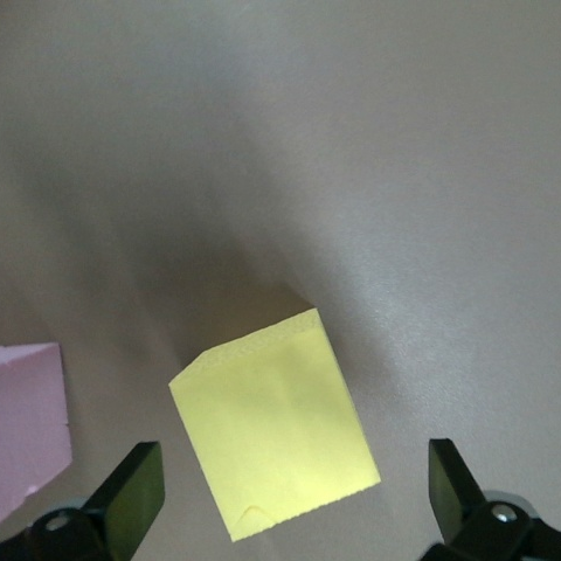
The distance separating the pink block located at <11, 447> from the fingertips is 11 centimeters.
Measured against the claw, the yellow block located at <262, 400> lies left.
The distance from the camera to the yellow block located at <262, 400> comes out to 16 centimeters.
